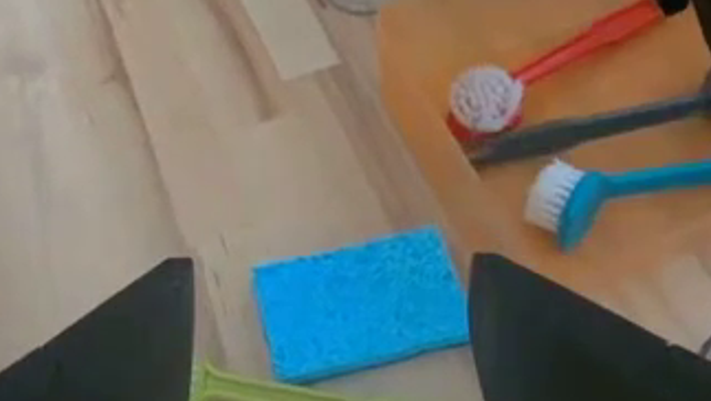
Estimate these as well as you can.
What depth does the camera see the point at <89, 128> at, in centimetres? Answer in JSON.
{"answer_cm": 43.6}
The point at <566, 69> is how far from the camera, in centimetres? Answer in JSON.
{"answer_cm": 47.4}
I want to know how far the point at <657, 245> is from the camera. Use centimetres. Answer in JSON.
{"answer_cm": 41.2}
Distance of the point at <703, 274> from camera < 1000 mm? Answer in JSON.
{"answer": true}
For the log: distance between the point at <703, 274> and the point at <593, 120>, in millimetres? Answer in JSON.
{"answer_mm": 103}
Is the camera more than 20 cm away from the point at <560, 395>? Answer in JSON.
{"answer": false}
